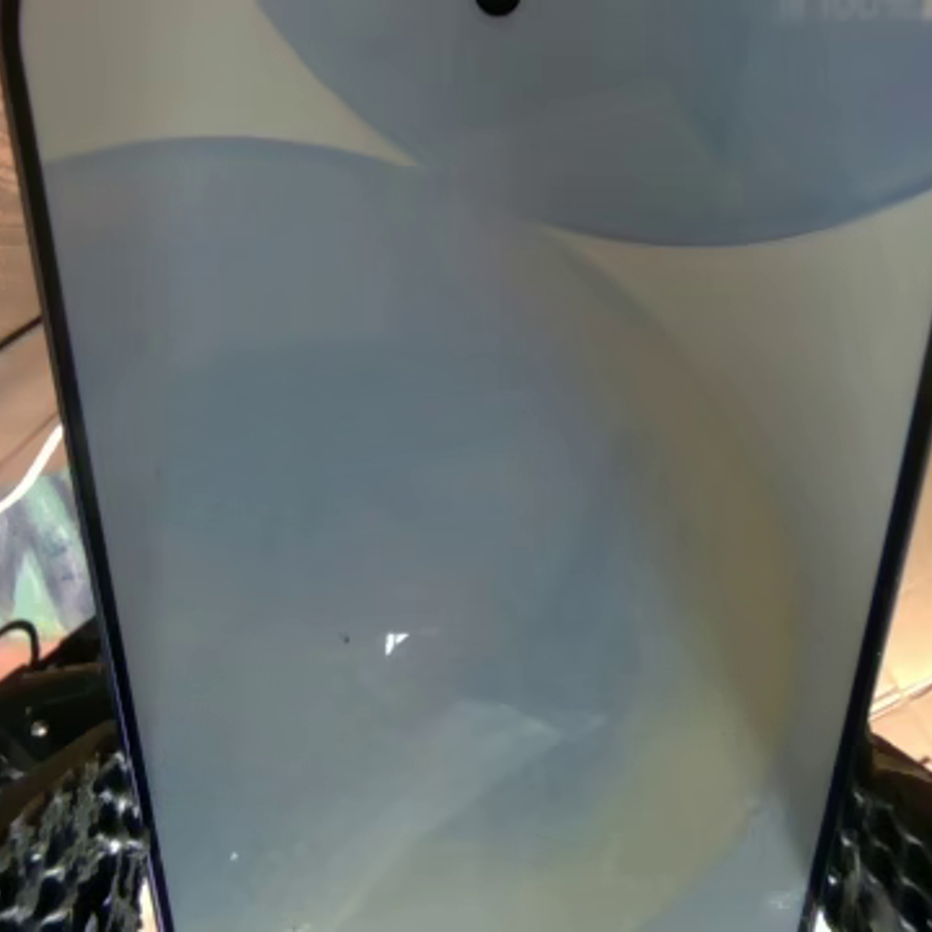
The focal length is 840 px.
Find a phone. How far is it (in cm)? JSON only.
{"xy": [503, 260], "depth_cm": 6.6}
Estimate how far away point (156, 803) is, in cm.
8.8
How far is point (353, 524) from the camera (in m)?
0.074
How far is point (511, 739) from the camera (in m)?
0.082
